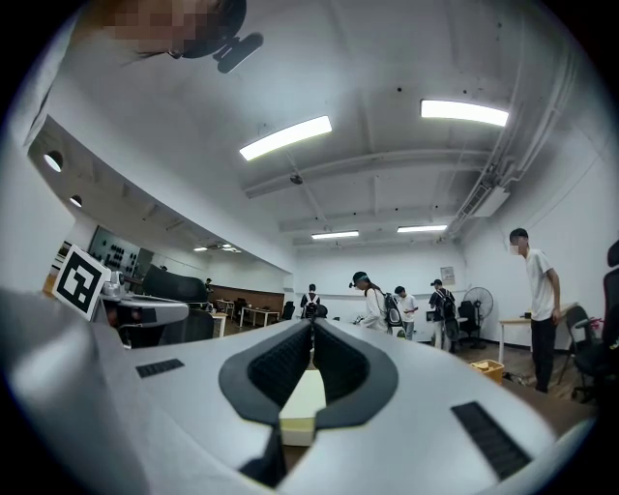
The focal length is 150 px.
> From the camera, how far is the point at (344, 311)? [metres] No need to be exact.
4.03 metres from the camera.
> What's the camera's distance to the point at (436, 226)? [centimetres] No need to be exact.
The point at (436, 226) sits about 259 centimetres away.
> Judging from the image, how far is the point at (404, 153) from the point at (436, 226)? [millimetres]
Just about 1792 millimetres.
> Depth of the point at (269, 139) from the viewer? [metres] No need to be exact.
Looks like 1.42 metres.
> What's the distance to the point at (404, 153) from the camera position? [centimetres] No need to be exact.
The depth is 184 centimetres.
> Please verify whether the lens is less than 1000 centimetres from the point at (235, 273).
yes
